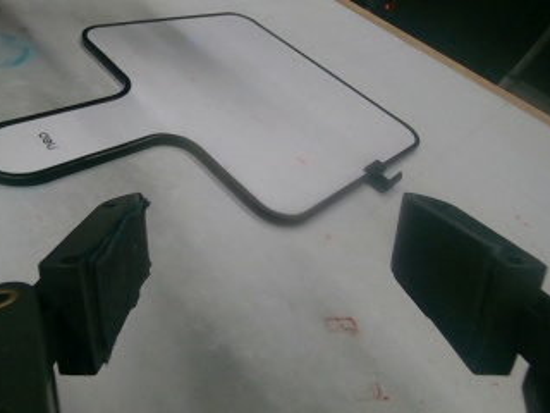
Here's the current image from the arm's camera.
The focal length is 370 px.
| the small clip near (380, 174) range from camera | 22.6 centimetres. |
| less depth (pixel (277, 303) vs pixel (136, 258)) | Pixel (136, 258). |
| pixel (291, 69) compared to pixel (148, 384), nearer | Pixel (148, 384). |
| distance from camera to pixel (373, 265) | 18.3 centimetres. |
